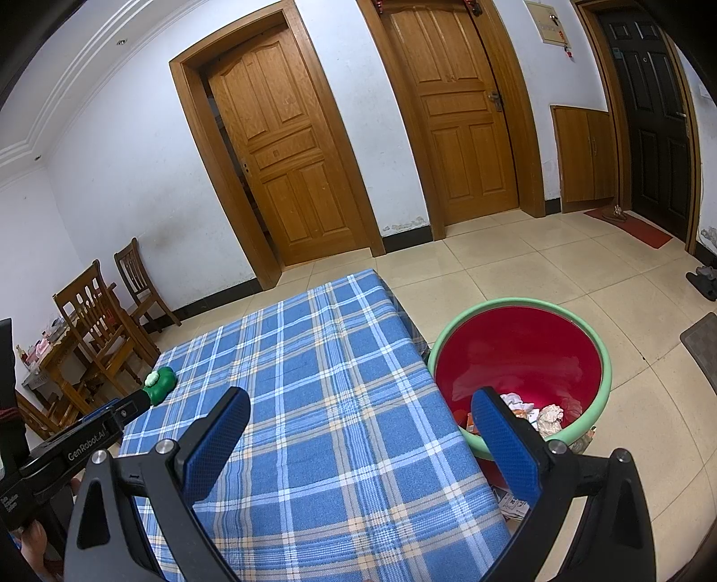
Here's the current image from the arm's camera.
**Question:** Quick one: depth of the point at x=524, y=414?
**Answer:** Seen from the camera, the point at x=524, y=414 lies at a depth of 1.3 feet.

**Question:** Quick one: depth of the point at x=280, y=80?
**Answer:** Seen from the camera, the point at x=280, y=80 lies at a depth of 4.5 feet.

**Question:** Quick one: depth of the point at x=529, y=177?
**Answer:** Seen from the camera, the point at x=529, y=177 lies at a depth of 5.3 feet.

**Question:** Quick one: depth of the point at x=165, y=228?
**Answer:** Seen from the camera, the point at x=165, y=228 lies at a depth of 5.7 feet.

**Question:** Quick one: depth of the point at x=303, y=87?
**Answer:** Seen from the camera, the point at x=303, y=87 lies at a depth of 4.6 feet.

